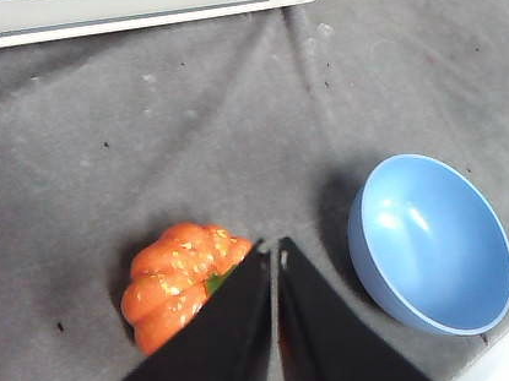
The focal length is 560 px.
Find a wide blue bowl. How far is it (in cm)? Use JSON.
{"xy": [431, 252], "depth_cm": 46.6}
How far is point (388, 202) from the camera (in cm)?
46.5
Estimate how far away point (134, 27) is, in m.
0.430
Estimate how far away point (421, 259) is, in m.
0.462
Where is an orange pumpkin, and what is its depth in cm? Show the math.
Position in the image: (177, 271)
Edge pixels: (129, 321), (222, 228)
Apparent size = sqrt((222 - 129)**2 + (321 - 228)**2) = 132 px
Real size ~ 7.9 cm
Depth = focal length * real size / apparent size = 560 * 7.9 / 132 = 33.5 cm
